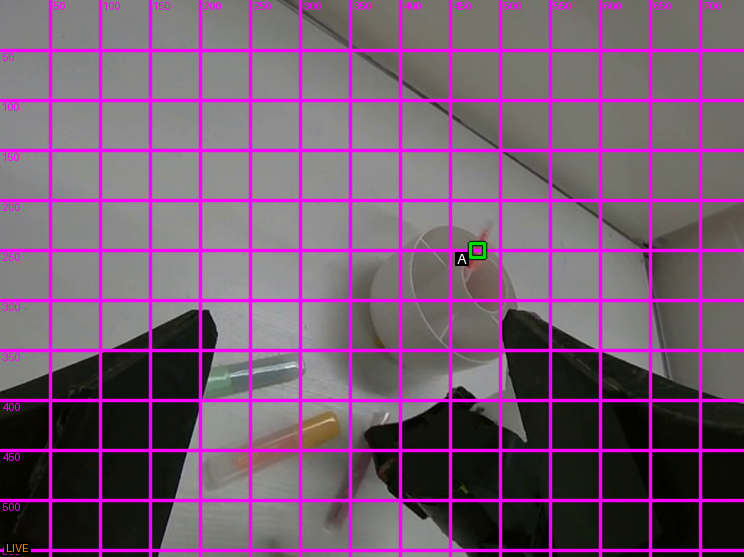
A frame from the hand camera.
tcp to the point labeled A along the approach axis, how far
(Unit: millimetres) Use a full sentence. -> The remaining forward travel before the fingers are even with the point labeled A is 220 mm.
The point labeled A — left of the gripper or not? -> No
